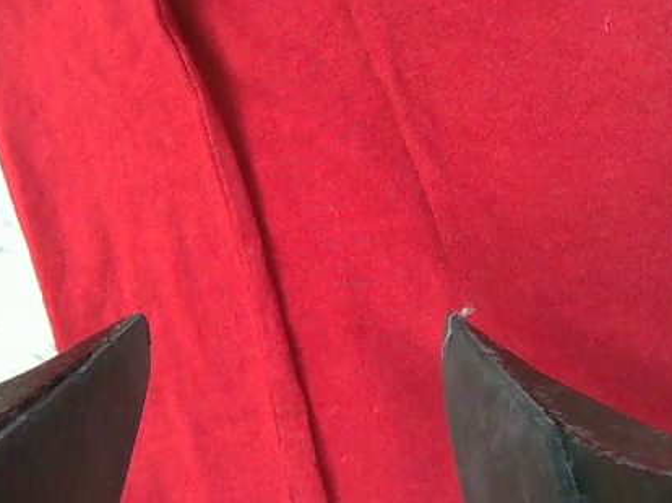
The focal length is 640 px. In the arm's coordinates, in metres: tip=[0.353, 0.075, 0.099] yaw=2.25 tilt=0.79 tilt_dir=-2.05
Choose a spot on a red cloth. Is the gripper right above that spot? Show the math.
Red cloth: at (310, 111)
Where the gripper would land: (396, 267)
Gap right in the picture ~ -0.031 m
Gap up in the picture ~ 0.055 m
Picture right, in the arm's axes = (cos(yaw), sin(yaw)) = (cos(2.25), sin(2.25)) = (-0.628, 0.778)
Picture up, in the arm's axes = (-sin(yaw), cos(yaw)) = (-0.778, -0.628)
Move = gap right * picture right + gap up * picture up = -0.031 * (-0.628, 0.778) + 0.055 * (-0.778, -0.628) = (-0.023, -0.059) m
Target = tip + move = (0.353, 0.075) + (-0.023, -0.059) = (0.330, 0.016) m
Distance to move = sqrt((-0.023)**2 + (-0.059)**2) = 0.063 m
Lined up (within 0.02 m)? 0.063 >= 0.02, so no
